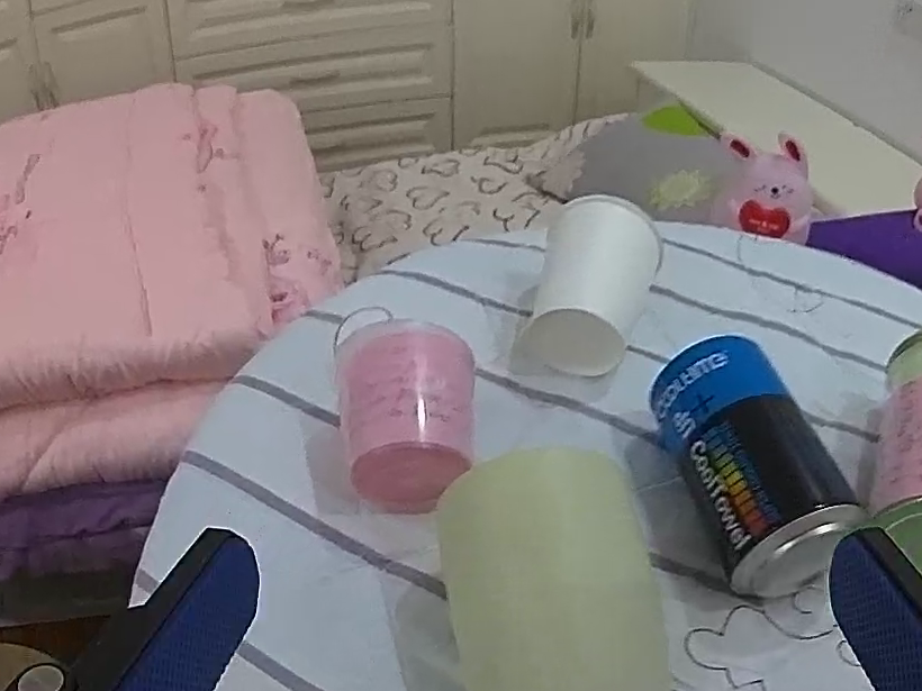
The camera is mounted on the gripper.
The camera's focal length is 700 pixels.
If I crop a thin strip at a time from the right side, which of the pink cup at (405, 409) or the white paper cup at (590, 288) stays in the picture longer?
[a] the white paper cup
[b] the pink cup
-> b
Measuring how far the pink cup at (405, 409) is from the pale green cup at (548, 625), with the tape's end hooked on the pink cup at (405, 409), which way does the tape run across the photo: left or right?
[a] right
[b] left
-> a
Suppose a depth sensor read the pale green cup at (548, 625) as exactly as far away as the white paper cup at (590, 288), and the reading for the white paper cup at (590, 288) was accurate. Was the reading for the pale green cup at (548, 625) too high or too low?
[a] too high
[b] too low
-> a
